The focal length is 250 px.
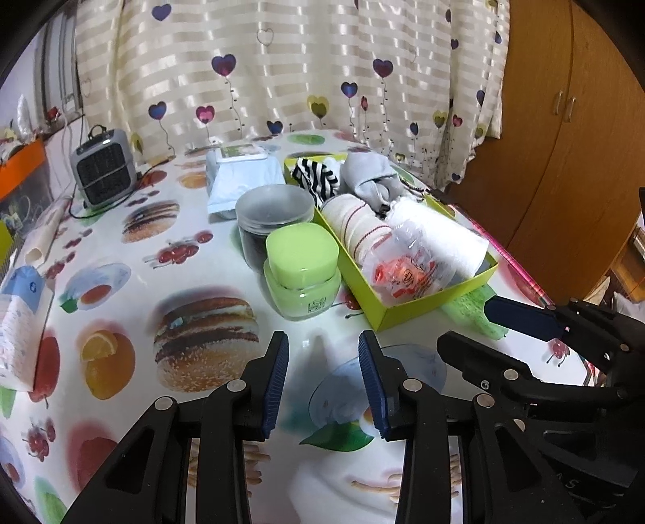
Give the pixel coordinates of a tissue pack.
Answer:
(20, 306)

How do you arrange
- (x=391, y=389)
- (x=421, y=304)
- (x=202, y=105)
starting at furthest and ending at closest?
(x=202, y=105)
(x=421, y=304)
(x=391, y=389)

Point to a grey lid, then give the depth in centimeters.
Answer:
(274, 210), 20.3 centimeters

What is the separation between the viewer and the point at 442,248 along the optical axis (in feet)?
0.67

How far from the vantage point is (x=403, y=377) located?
0.08 meters

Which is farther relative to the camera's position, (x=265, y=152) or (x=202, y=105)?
(x=202, y=105)

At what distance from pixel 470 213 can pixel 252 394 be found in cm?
113.6

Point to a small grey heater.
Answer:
(103, 169)

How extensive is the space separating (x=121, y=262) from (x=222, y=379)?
0.20 meters

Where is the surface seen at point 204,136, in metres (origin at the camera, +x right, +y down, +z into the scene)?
(-0.295, -0.347, 0.505)

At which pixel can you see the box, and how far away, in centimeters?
[423, 306], 19.3 centimeters

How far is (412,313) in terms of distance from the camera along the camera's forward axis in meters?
0.19

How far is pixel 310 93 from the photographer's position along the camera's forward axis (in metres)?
0.56

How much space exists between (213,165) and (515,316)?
34.6 cm

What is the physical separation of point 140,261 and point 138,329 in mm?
97

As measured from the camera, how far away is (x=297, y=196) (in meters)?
0.22

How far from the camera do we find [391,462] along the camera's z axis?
0.12 metres

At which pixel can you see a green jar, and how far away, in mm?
(302, 270), 156 mm

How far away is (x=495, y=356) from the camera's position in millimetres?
88

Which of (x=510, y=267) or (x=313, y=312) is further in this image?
(x=510, y=267)

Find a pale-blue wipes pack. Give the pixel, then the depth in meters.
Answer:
[242, 181], 0.258 meters

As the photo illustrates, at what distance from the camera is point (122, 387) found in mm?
136

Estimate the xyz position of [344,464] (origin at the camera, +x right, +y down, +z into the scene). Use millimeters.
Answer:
(14, 121, 123)
